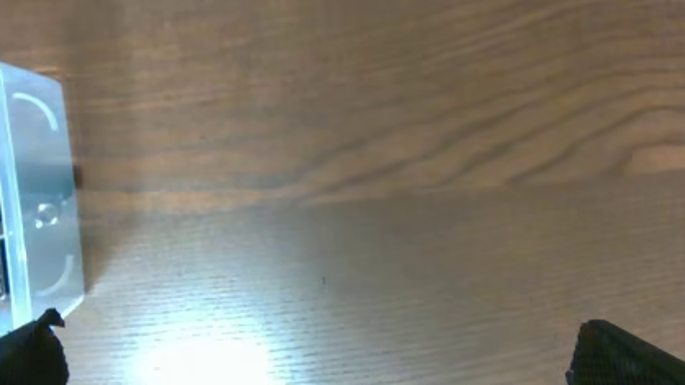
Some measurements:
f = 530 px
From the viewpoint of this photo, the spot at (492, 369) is 38.9 centimeters away.
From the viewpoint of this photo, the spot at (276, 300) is 38.2 centimeters away.
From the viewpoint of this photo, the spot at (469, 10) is 36.3 centimeters away.
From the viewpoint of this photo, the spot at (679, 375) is 7.5 centimeters away.
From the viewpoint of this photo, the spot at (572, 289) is 38.4 centimeters away.
